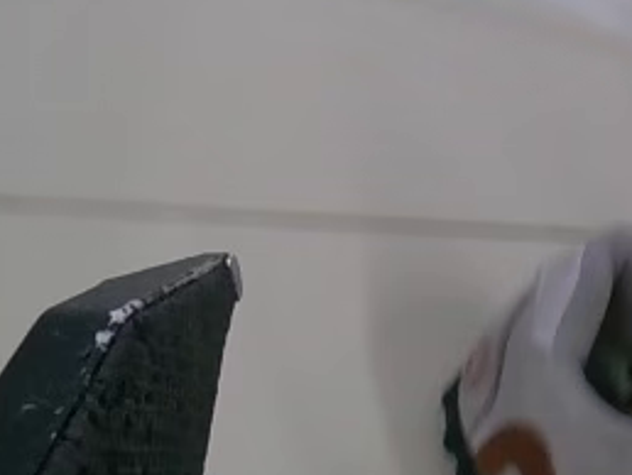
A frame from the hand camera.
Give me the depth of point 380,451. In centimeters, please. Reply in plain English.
Measured from the camera, point 380,451 is 27.7 centimeters away.
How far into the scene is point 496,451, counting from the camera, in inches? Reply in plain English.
The range from the camera to point 496,451 is 9.6 inches.
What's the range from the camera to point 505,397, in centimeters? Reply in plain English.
Measured from the camera, point 505,397 is 24.3 centimeters away.
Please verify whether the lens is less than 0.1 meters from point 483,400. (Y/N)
N
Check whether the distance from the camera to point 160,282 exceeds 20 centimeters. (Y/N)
N
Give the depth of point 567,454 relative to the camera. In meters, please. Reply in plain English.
Point 567,454 appears at a camera distance of 0.224 meters.
